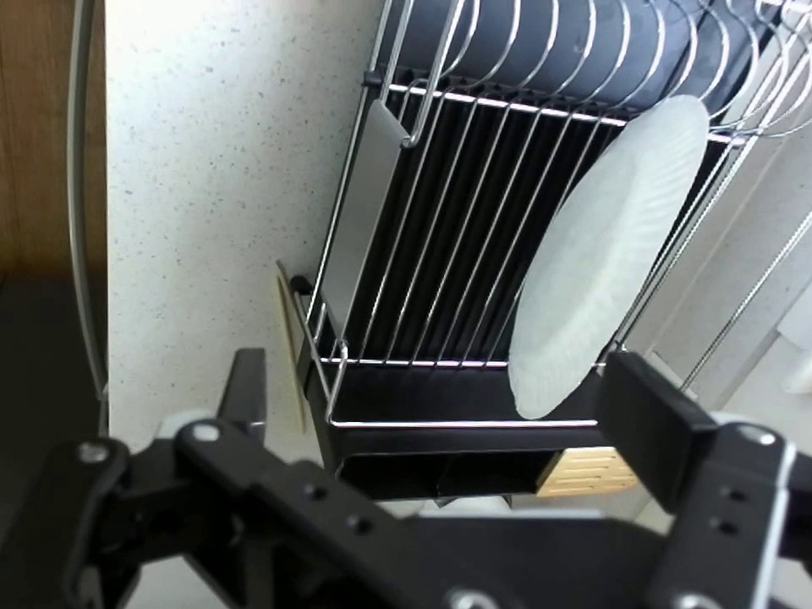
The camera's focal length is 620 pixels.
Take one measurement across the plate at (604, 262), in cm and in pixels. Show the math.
Physical size: about 21.8 cm
Opposite edges: (518, 412), (676, 95)
Apparent size = sqrt((676 - 518)^2 + (412 - 95)^2) = 354 px
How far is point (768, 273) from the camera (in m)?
0.479
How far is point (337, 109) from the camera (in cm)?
49.4
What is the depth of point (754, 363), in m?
0.643
